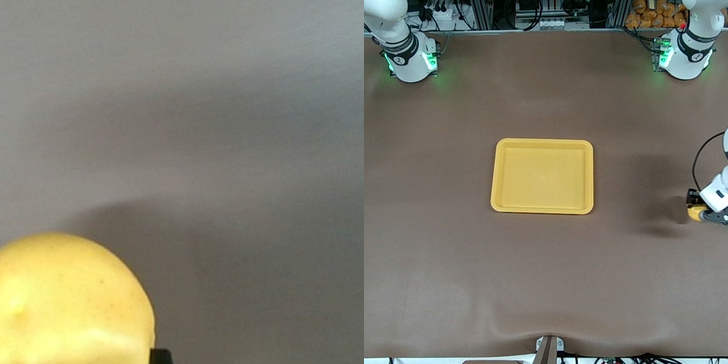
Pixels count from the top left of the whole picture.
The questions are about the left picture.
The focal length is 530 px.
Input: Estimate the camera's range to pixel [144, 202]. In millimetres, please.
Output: 220 mm
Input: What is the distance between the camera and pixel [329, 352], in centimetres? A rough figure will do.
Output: 24 cm
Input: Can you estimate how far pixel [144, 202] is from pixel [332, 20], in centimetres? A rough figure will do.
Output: 11 cm
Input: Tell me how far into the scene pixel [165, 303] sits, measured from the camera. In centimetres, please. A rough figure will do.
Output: 23 cm
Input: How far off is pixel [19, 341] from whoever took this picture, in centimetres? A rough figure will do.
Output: 13 cm
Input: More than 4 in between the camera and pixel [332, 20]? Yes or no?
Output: yes
